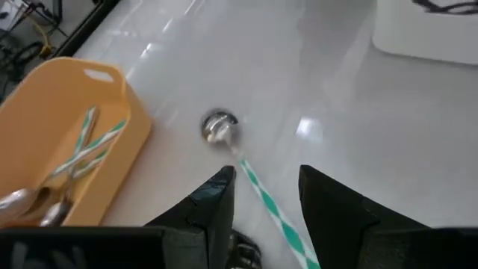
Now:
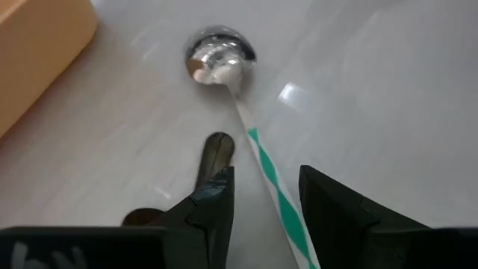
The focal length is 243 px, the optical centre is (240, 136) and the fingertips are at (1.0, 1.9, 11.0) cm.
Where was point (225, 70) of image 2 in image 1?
[223, 132]
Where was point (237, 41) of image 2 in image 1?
[227, 115]
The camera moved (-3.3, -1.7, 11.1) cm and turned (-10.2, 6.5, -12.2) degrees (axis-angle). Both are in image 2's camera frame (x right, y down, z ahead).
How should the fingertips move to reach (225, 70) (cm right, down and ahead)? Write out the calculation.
In image 1: (223, 132)
Lens distortion: small
Without the rotation = (223, 132) rotated by (10.2, -6.5, 12.2) degrees = (200, 81)
Parallax in x = 200 − 225 = -25 px
Pixels from centre = 200 − 240 = -40 px
Depth = (focal length × move right − pixels from centre × move ahead) / parallax = (243 × (-3.3) − (-40) × 11.1) / (-25) = (-801.9 − (-444)) / (-25) = -357.9 / (-25) = 14.3 cm
Right of the camera = (x − centre x) × depth / focal length = (225 − 240) × 14.3 / 243 = -0.9 cm
Down from the camera = (y − centre y) × depth / focal length = (70 − 136) × 14.3 / 243 = -3.9 cm
Offset = (right, down, depth) − fingertips = (-0.9, -3.9, 14.3) − (1.0, 1.9, 11.0) = (-1.9, -5.8, 3.3) cm
Between the fingers? no
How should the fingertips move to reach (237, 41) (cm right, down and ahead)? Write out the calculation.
In image 1: (227, 115)
Lens distortion: small
Without the rotation = (227, 115) rotated by (10.2, -6.5, 12.2) degrees = (208, 65)
Parallax in x = 208 − 237 = -29 px
Pixels from centre = 208 − 240 = -32 px
Depth = (focal length × move right − pixels from centre × move ahead) / parallax = (243 × (-3.3) − (-32) × 11.1) / (-29) = (-801.9 − (-355.2)) / (-29) = -446.7 / (-29) = 15.4 cm
Right of the camera = (x − centre x) × depth / focal length = (237 − 240) × 15.4 / 243 = -0.2 cm
Down from the camera = (y − centre y) × depth / focal length = (41 − 136) × 15.4 / 243 = -6.0 cm
Offset = (right, down, depth) − fingertips = (-0.2, -6.0, 15.4) − (1.0, 1.9, 11.0) = (-1.2, -7.9, 4.4) cm
Between the fingers? no
